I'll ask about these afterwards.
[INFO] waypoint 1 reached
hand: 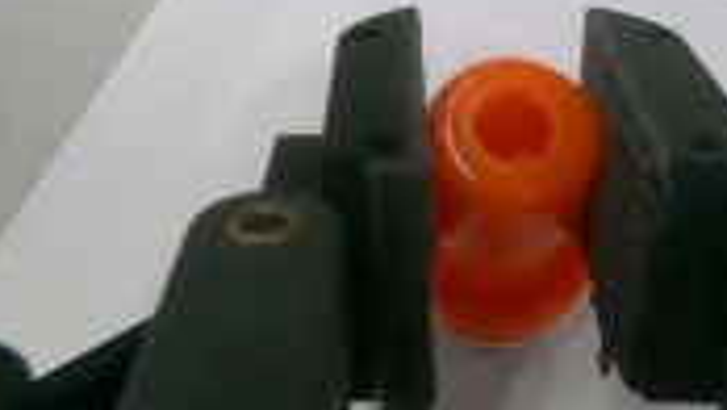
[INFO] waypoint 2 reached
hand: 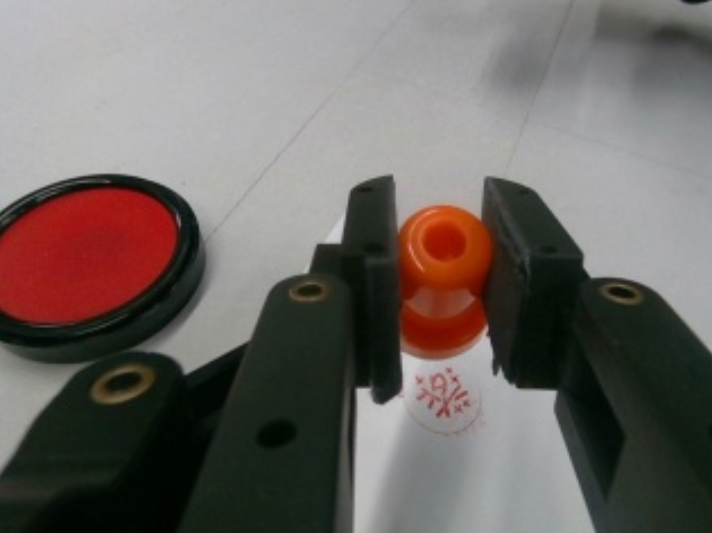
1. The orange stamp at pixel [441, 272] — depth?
9.1 centimeters.
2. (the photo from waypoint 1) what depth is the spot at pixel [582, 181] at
9.6 centimeters.
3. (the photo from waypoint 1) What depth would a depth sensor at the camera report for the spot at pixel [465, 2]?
13.6 centimeters.
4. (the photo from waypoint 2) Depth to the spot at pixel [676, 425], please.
4.7 centimeters.
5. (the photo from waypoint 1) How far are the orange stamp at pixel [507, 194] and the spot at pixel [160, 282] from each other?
4.8 centimeters.
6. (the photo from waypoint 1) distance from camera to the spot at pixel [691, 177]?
7.8 centimeters.
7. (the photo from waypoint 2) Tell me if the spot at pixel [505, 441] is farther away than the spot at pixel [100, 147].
No.
